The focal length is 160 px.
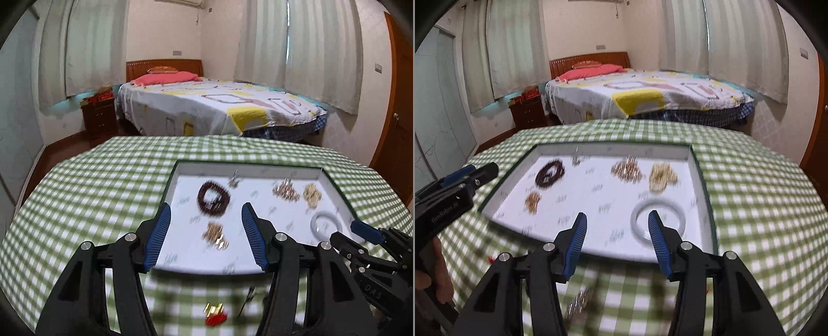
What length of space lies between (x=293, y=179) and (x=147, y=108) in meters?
1.061

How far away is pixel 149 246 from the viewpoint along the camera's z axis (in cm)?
7.1

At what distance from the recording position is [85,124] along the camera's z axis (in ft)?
4.885

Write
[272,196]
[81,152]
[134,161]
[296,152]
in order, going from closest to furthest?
[272,196], [134,161], [296,152], [81,152]

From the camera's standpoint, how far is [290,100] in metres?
1.121

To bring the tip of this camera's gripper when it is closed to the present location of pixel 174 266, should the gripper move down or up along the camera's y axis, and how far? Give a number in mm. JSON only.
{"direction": "down", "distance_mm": 85}

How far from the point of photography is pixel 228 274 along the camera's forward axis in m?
0.156

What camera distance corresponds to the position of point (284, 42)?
121.3cm

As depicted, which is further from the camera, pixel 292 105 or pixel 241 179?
pixel 292 105

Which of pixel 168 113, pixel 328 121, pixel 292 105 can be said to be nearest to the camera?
pixel 168 113

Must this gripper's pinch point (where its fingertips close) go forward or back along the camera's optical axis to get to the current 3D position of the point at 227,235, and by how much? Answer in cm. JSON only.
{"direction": "forward", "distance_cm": 7.4}

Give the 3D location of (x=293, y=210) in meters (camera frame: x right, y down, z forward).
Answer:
(0.149, 0.076, 0.239)

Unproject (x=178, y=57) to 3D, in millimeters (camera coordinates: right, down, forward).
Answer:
(-470, -1839, 2191)

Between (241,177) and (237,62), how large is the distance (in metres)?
2.129

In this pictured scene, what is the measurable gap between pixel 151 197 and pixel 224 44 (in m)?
2.592

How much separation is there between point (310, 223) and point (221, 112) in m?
0.441

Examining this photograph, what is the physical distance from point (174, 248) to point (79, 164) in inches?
14.19

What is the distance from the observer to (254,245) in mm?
83

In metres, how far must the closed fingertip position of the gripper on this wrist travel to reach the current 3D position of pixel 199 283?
0.100

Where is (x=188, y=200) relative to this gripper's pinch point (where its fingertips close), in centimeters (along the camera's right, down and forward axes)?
(-3.0, 2.1, 12.8)

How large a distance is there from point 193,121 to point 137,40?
2.155m

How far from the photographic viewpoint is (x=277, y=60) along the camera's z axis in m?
1.374

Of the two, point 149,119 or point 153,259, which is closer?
point 153,259

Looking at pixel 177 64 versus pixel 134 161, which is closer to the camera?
pixel 134 161

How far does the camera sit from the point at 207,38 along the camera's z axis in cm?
210.3

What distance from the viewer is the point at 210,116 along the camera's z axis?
570 millimetres

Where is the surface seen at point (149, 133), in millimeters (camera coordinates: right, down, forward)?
(-432, -250, 1140)
